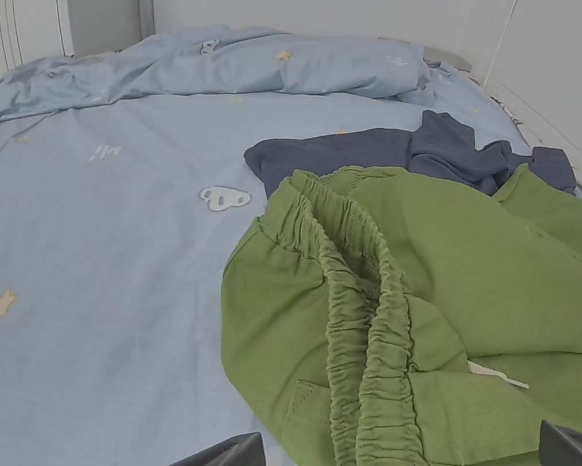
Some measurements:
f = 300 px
Operator: Which of these is closer to the viewer: the spot at pixel (361,291) or the spot at pixel (494,216)?
Robot: the spot at pixel (361,291)
Operator: From this vantage point, how far off is the spot at pixel (266,52), in centimeters?
Robot: around 57.0 centimetres
Operator: Please determine how far apart the spot at pixel (335,358) and the spot at pixel (287,101) are. Use centimeters.
Robot: around 48.5 centimetres
Operator: Could you estimate how far the spot at pixel (231,276) is from the camera, in centimeters?
Robot: around 18.0 centimetres
Operator: is the spot at pixel (287,101) more distant from the lens than the spot at pixel (335,358)
Reply YES or NO.
Robot: YES
Operator: At what distance from the camera does the spot at pixel (151,455) appear, in centimeters?
Robot: around 14.0 centimetres
